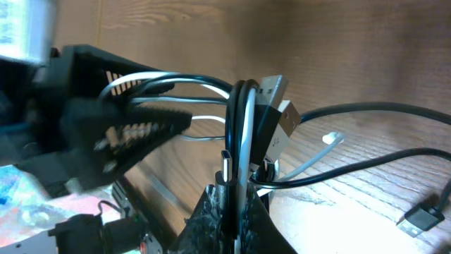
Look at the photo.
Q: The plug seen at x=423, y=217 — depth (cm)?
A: 15.8 cm
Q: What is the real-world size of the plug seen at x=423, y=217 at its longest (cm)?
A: 2.6 cm
